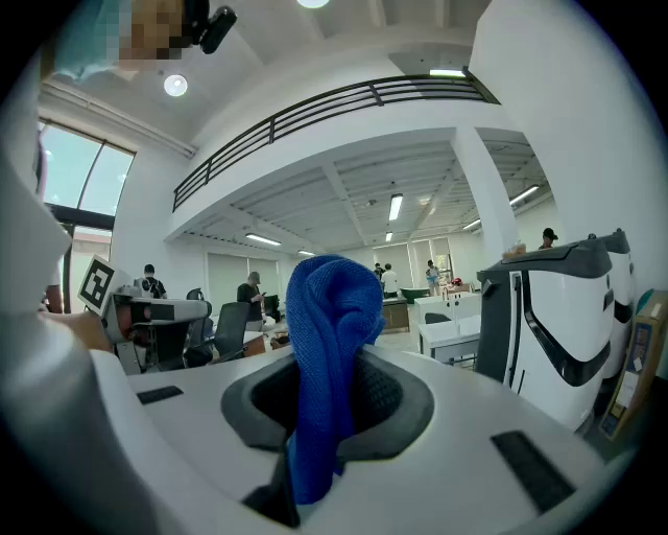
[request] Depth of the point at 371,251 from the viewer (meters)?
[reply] ~5.675 m.
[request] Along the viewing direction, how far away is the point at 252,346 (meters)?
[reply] ~1.701 m.
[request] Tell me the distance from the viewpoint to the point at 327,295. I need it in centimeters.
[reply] ~9.4 cm.
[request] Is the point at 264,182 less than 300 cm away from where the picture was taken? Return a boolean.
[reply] True
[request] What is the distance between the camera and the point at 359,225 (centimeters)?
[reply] ~409.0 cm.
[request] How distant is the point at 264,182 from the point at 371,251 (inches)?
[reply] ~180.5 in.
